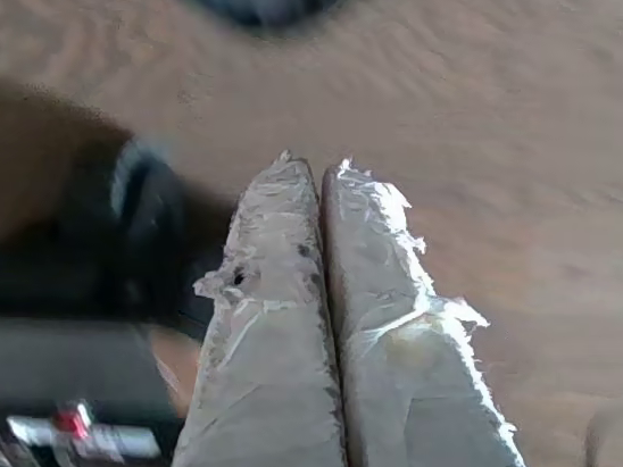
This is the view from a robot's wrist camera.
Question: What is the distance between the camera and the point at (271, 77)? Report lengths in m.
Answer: Roughly 0.625 metres.

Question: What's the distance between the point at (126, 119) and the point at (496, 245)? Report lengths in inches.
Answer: They're about 14.6 inches apart.

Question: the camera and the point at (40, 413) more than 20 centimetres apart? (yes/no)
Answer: yes

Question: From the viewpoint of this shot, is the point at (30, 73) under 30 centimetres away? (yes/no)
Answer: no

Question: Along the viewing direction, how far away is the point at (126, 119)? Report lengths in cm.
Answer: The camera is 67.7 centimetres from the point at (126, 119).

